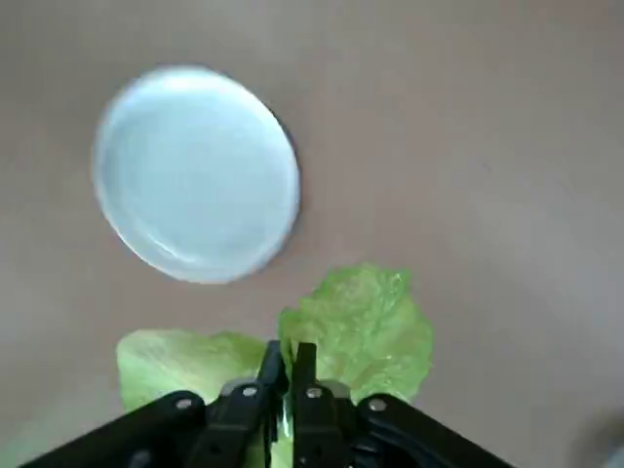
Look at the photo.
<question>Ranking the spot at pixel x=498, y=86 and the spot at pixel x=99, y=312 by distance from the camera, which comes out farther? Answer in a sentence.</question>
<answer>Of the spot at pixel x=498, y=86 and the spot at pixel x=99, y=312, the one farther from the camera is the spot at pixel x=99, y=312.</answer>
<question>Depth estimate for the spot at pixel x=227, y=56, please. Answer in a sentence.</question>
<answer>The spot at pixel x=227, y=56 appears at a camera distance of 32.6 cm.</answer>
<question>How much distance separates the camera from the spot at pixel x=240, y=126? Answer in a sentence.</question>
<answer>The spot at pixel x=240, y=126 lies at roughly 33.1 cm from the camera.</answer>
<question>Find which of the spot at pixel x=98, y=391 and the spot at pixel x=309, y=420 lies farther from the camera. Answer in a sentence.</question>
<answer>Comparing the spot at pixel x=98, y=391 with the spot at pixel x=309, y=420, the object at greater depth is the spot at pixel x=98, y=391.</answer>
